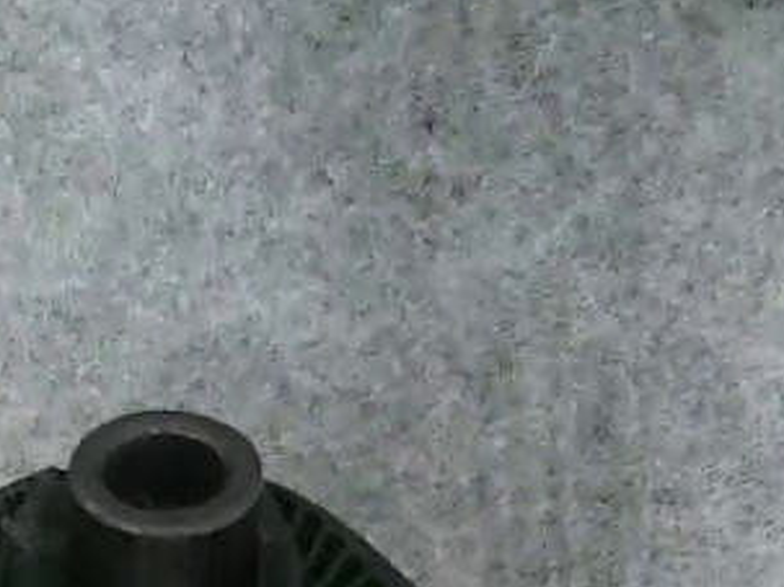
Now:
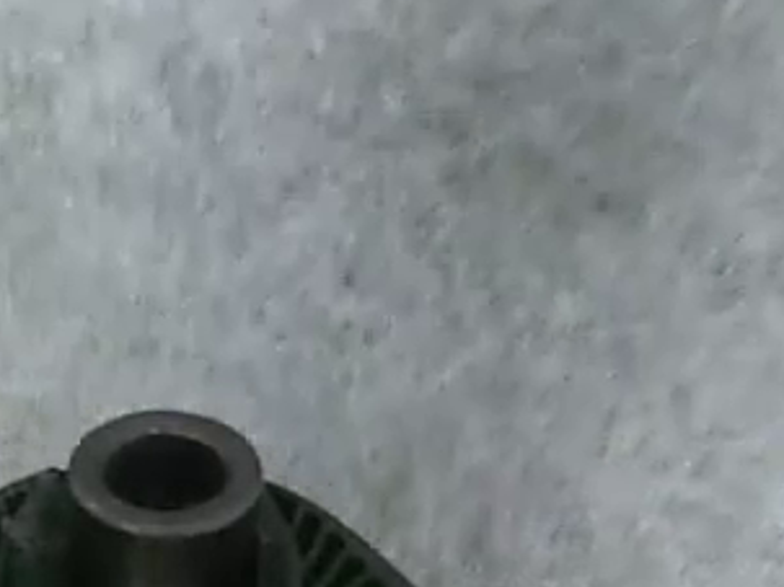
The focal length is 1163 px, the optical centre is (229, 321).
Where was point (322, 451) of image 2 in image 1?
[401, 335]
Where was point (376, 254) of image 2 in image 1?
[456, 93]
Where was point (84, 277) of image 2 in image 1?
[101, 151]
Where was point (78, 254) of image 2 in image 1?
[92, 124]
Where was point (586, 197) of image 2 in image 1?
out of view
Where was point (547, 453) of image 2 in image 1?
[672, 317]
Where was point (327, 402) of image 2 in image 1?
[404, 277]
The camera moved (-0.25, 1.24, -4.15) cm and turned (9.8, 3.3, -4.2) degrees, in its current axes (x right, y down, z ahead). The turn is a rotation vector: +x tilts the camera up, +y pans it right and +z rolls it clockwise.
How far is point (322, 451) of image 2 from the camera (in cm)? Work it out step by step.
Same point in image 1: (401, 335)
Lens distortion: small
Without the rotation = (401, 335) rotated by (-9.8, -3.3, 4.2) degrees = (327, 546)
Parallax in y = 546 - 451 = 95 px
Pixels from centre = 546 - 321 = 225 px
Depth = (focal length * move down - pixels from centre * move ahead) / parallax = (1163 * 1.24 - 225 * (-4.15)) / 95 = (1442.12 - (-933.75)) / 95 = 2375.87 / 95 = 25.0 cm
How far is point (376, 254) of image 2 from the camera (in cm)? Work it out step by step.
Same point in image 1: (456, 93)
Lens distortion: small
Without the rotation = (456, 93) rotated by (-9.8, -3.3, 4.2) degrees = (392, 310)
Parallax in y = 310 - 254 = 56 px
Pixels from centre = 310 - 321 = -11 px
Depth = (focal length * move down - pixels from centre * move ahead) / parallax = (1163 * 1.24 - (-11) * (-4.15)) / 56 = (1442.12 - 45.65) / 56 = 1396.47 / 56 = 24.9 cm
